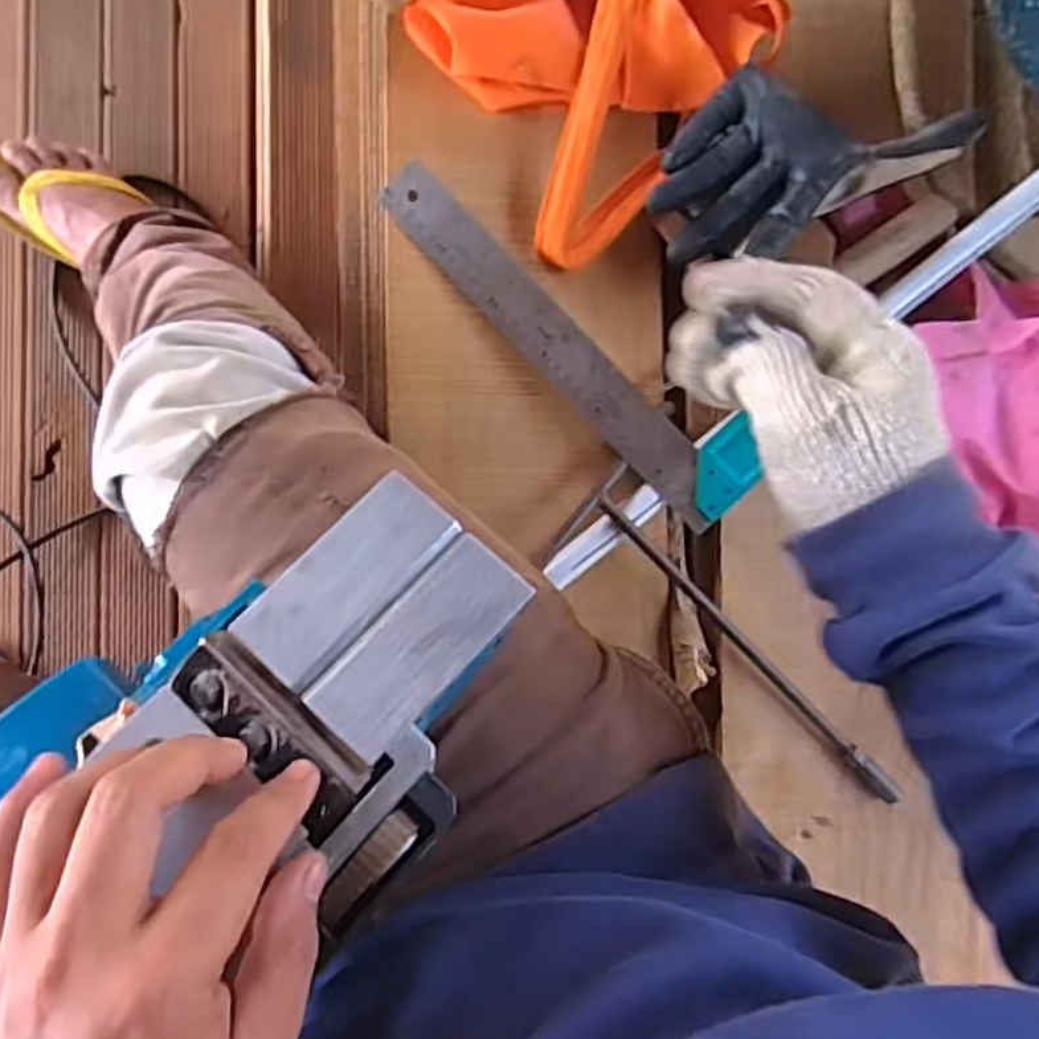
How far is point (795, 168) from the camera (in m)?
0.503
